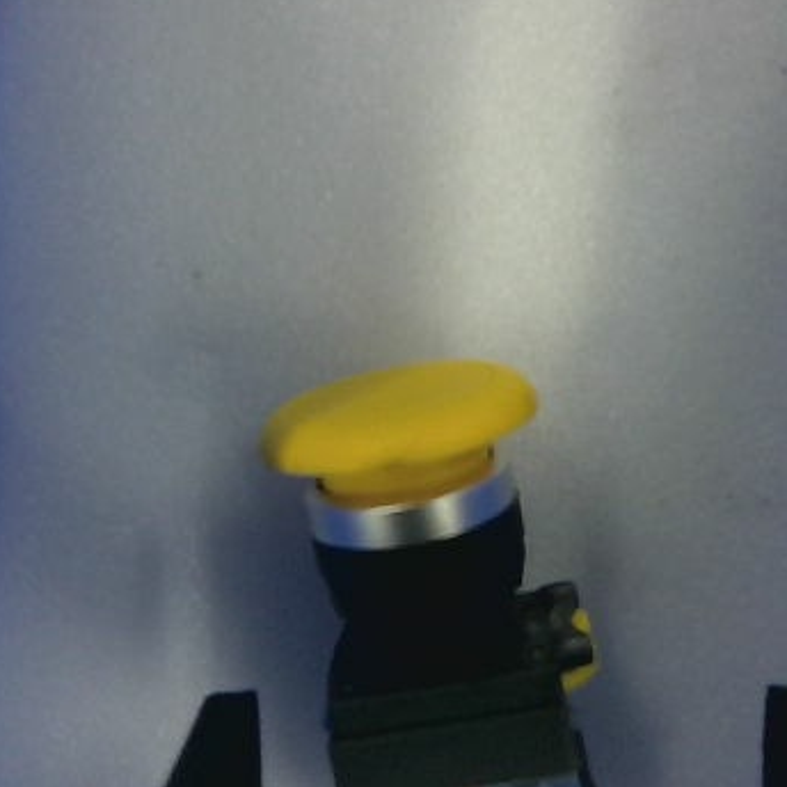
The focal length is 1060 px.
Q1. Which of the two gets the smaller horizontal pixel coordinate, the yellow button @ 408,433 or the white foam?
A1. the yellow button

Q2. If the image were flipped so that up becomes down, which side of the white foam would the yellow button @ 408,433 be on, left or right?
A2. left

